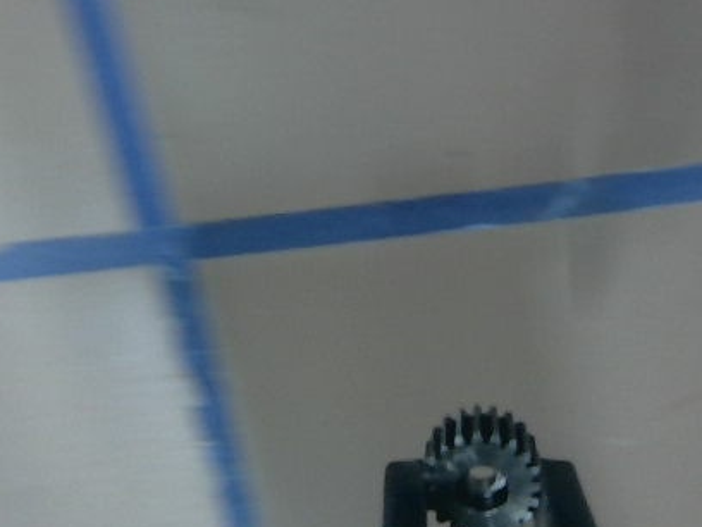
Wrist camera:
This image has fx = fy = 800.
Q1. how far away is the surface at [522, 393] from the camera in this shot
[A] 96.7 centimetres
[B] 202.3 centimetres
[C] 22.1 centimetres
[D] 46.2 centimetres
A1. C

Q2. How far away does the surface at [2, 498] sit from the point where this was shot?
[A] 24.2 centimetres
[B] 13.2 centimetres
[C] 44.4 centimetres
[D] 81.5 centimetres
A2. A

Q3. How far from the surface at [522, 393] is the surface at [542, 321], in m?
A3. 0.022 metres

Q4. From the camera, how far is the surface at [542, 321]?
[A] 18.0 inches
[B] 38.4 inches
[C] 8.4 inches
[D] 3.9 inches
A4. C

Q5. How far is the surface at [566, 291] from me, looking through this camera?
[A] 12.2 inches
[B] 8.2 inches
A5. B

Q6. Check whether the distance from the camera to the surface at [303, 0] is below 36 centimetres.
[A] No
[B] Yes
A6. B

